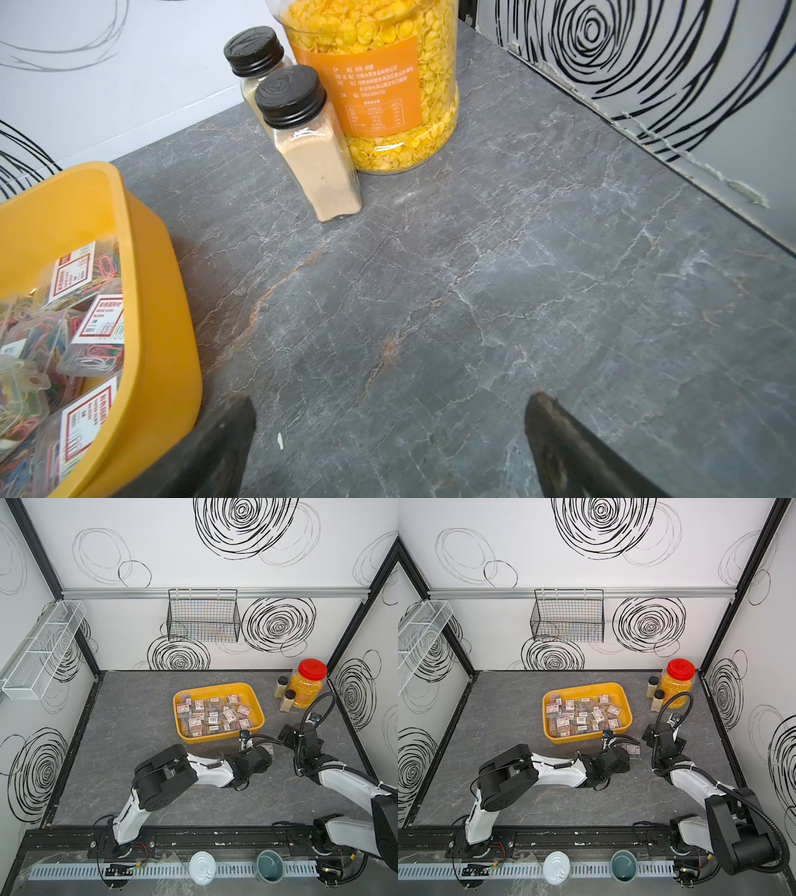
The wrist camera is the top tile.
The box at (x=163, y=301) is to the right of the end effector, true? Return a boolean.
false
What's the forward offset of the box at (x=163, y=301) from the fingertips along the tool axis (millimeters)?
I'd say 89 mm.
